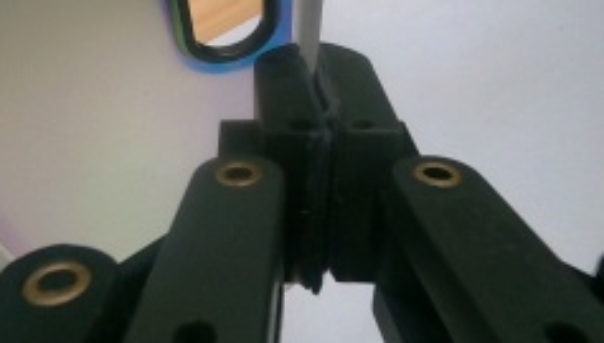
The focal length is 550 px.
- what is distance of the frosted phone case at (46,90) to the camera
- roughly 4.7 inches
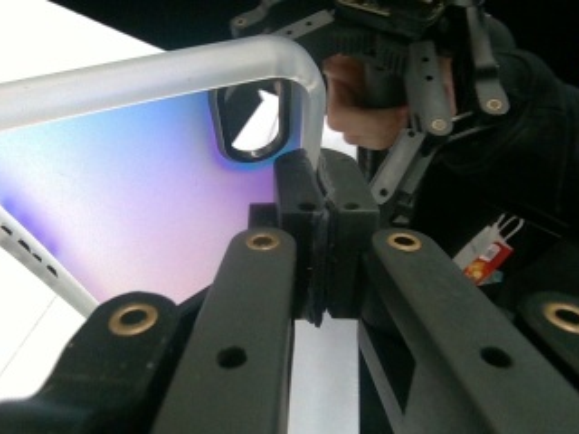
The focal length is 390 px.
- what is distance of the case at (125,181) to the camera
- roughly 4.7 inches
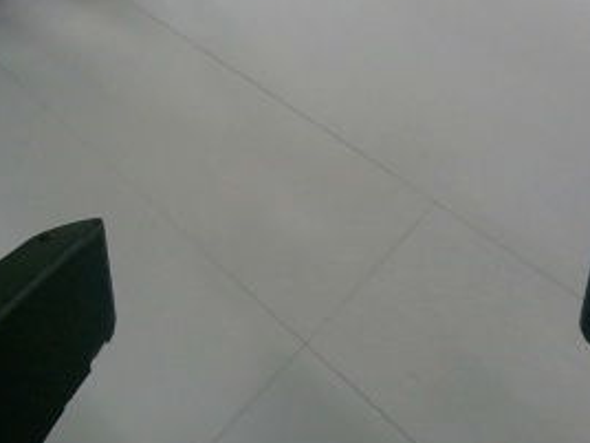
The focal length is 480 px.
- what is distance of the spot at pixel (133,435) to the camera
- roughly 7.4 inches
